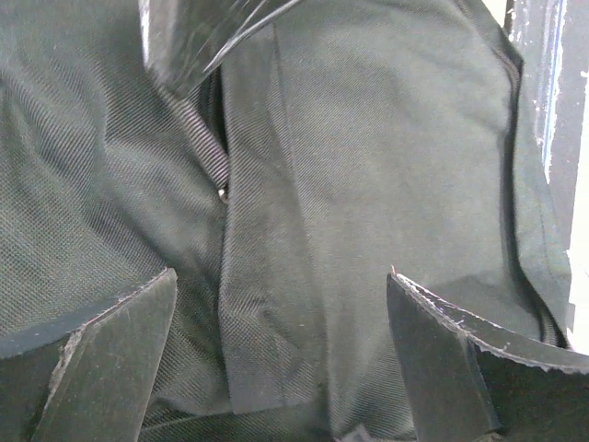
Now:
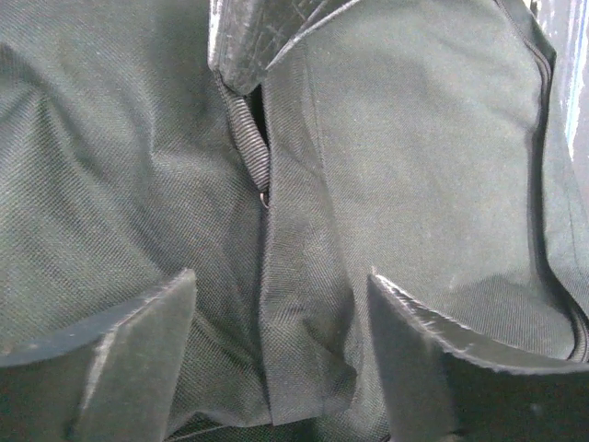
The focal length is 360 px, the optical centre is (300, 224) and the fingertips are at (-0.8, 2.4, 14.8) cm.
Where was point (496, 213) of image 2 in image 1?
[468, 214]
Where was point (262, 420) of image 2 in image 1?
[223, 408]
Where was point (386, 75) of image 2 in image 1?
[358, 82]
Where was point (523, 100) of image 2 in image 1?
[493, 106]
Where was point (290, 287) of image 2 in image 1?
[252, 279]
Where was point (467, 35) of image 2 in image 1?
[437, 43]
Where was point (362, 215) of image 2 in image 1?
[331, 215]
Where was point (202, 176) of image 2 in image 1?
[158, 168]
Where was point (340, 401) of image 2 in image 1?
[302, 392]
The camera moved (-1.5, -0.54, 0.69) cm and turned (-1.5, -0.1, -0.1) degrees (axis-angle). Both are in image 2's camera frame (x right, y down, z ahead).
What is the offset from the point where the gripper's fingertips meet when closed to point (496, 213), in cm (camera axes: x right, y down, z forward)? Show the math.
In image 1: (468, 214)
Lens distortion: small
Without the rotation = (468, 214) rotated by (1.5, 0.1, 0.1) degrees = (469, 205)
Shift in x = 469 − 496 = -27 px
Pixels from centre = 469 − 300 = 169 px
Depth = (focal length × move right − pixels from centre × move ahead) ÷ shift = (360 × (-1.5) − 169 × 0.69) ÷ (-27) = (-540 − 116.61) ÷ (-27) = -656.61 ÷ (-27) = 24.3 cm
Right of the camera ≈ 13.4 cm
Down from the camera ≈ -0.7 cm
Offset = (right, down, depth) − fingertips = (13.4, -0.7, 24.3) − (-0.8, 2.4, 14.8) = (14.2, -3.1, 9.5) cm
Between the fingers? no
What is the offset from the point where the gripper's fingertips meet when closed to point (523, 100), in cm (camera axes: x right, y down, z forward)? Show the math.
In image 1: (493, 106)
Lens distortion: small
Without the rotation = (493, 106) rotated by (1.5, 0.1, 0.1) degrees = (496, 96)
Shift in x = 496 − 523 = -27 px
Pixels from centre = 496 − 300 = 196 px
Depth = (focal length × move right − pixels from centre × move ahead) ÷ shift = (360 × (-1.5) − 196 × 0.69) ÷ (-27) = (-540 − 135.24) ÷ (-27) = -675.24 ÷ (-27) = 25.0 cm
Right of the camera ≈ 15.7 cm
Down from the camera ≈ -8.7 cm
Offset = (right, down, depth) − fingertips = (15.7, -8.7, 25.0) − (-0.8, 2.4, 14.8) = (16.5, -11.1, 10.2) cm
Between the fingers? no
